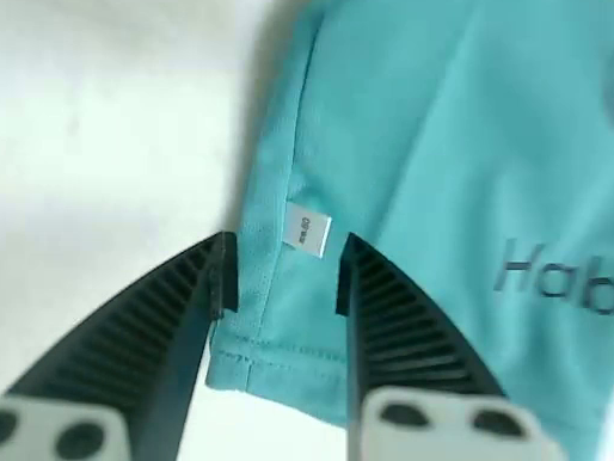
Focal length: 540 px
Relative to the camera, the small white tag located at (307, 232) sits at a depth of 17 centimeters.
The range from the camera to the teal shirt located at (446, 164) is 16 centimeters.
